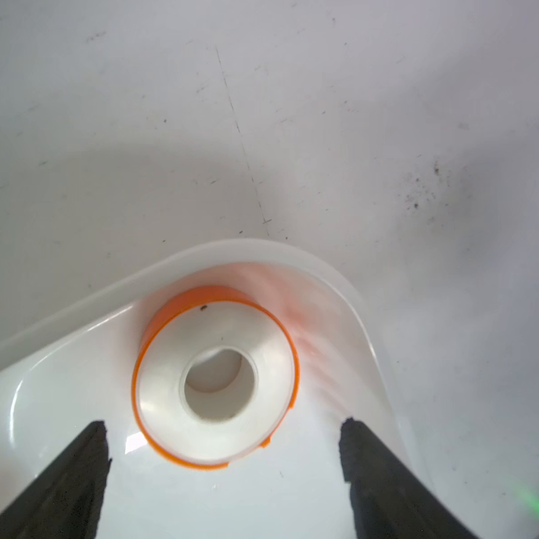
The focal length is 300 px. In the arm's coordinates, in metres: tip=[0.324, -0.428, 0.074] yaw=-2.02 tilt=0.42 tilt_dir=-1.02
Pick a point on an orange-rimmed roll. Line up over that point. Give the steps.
Orange-rimmed roll: pixel (219, 421)
Going straight down, the gripper lands at: (207, 357)
Gap right in the image ~ 0.002 m
Gap up in the image ~ -0.015 m
Image right, in the arm's axes = (cos(yaw), sin(yaw)) = (cos(-2.02), sin(-2.02)) = (-0.434, -0.901)
Image up, in the arm's axes = (-sin(yaw), cos(yaw)) = (0.901, -0.434)
Move = gap right * image right + gap up * image up = 0.002 * (-0.434, -0.901) + (-0.015) * (0.901, -0.434) = (-0.014, 0.005) m
New position = tip + move = (0.324, -0.428) + (-0.014, 0.005) = (0.310, -0.423) m
Length of the move = sqrt((-0.014)**2 + 0.005**2) = 0.015 m
Lined up before moving (within 0.02 m)? 0.015 < 0.02, so yes
